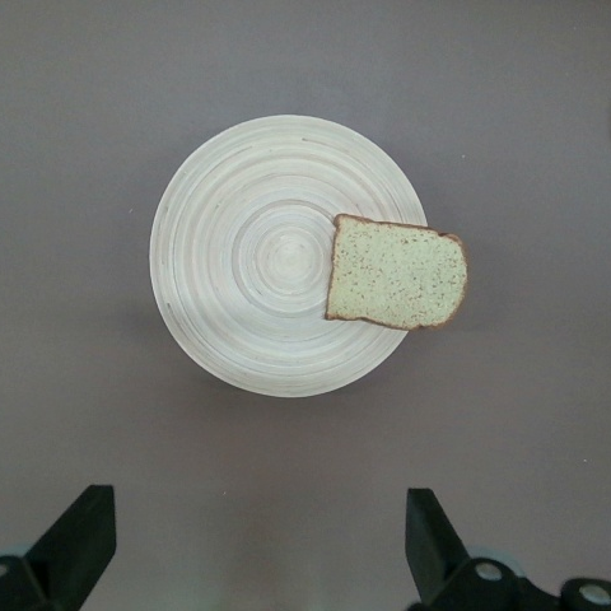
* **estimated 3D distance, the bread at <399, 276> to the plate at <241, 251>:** 0.174 metres
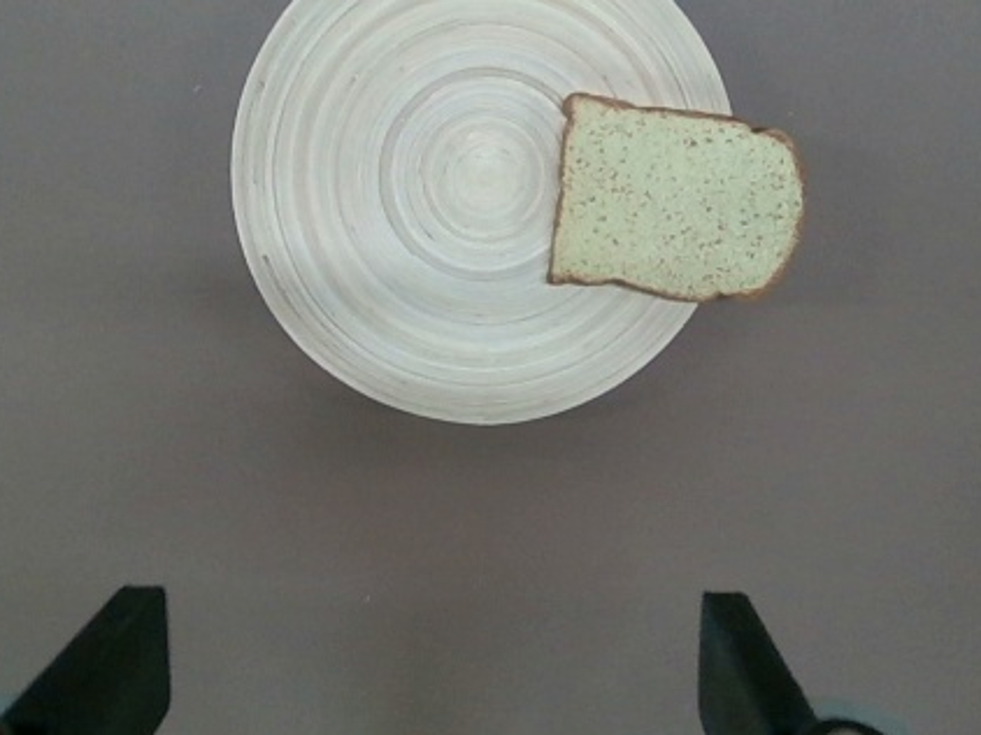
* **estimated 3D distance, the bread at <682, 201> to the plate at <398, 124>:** 0.176 metres
